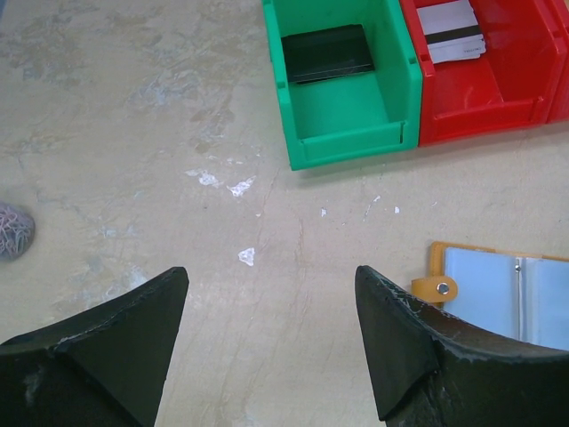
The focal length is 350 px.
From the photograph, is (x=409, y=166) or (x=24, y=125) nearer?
(x=409, y=166)

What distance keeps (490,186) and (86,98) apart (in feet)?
1.46

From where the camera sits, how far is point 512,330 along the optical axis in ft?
0.96

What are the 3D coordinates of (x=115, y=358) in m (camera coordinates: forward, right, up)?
(0.085, -0.043, -0.035)

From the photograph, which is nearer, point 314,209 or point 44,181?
point 314,209

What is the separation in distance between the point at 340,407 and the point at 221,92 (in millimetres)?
335

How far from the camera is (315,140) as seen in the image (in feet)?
1.01

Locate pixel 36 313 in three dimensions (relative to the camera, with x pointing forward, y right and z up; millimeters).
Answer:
(332, -245, -94)

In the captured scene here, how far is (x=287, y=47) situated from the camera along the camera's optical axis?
15.08 inches

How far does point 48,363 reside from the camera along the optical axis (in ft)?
0.20

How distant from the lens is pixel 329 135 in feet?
1.01

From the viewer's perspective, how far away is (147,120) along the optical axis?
0.38 m

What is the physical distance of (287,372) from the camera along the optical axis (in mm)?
306

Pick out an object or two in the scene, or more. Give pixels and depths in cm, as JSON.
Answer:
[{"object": "striped pale card", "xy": [452, 31], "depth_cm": 36.9}, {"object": "black card", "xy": [327, 53], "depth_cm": 37.8}]

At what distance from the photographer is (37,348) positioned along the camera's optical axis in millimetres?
64

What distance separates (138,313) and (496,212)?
1.105 ft

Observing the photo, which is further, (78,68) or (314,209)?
(78,68)

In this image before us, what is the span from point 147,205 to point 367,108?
0.25m
